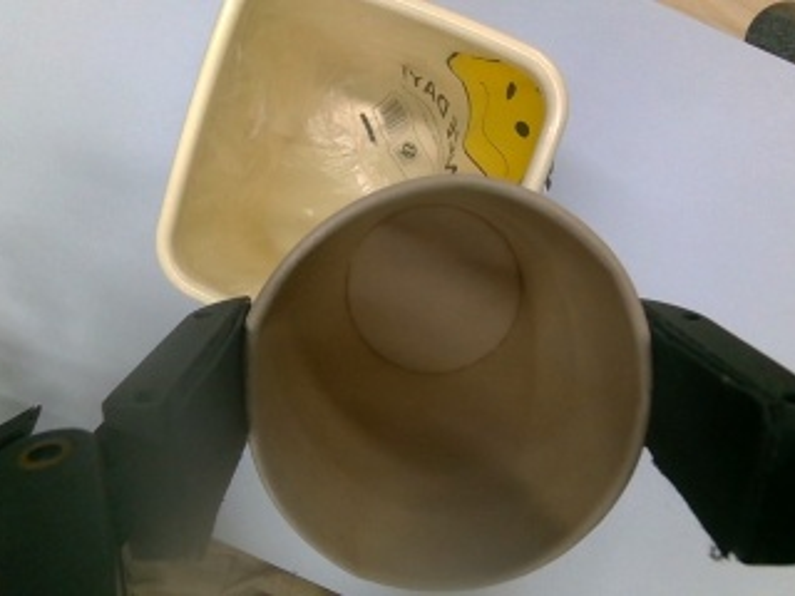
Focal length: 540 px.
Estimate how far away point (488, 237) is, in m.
0.153
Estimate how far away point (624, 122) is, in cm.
36.2
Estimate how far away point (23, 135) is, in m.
0.393
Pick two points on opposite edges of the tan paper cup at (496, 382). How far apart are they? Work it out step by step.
Real span ≈ 6.1 cm
Endpoints: (249, 382), (647, 382)
Span in the image = 647 - 249 = 398 px
